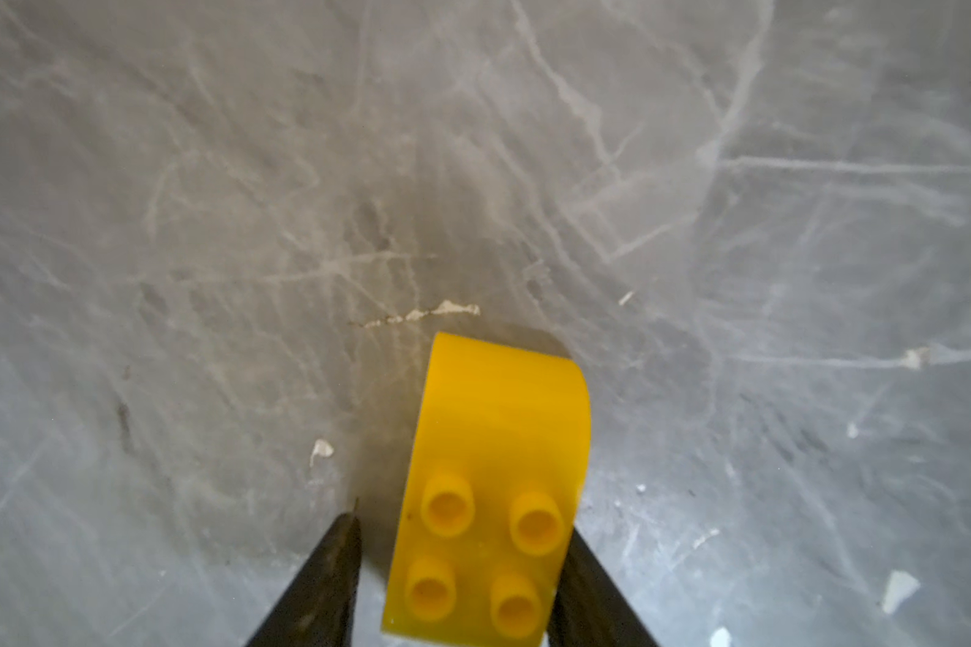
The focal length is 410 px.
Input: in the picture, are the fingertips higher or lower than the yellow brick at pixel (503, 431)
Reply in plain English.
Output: In the picture, the fingertips appear lower than the yellow brick at pixel (503, 431).
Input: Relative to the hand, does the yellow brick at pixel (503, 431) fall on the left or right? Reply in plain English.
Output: The side of the gripper that the yellow brick is on is the right.
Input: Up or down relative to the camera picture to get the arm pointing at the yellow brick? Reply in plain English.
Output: For pointing at the yellow brick, the required shift in the wrist image is up.
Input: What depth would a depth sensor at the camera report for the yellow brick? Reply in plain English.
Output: The picture puts the yellow brick at a depth of 7.1cm.
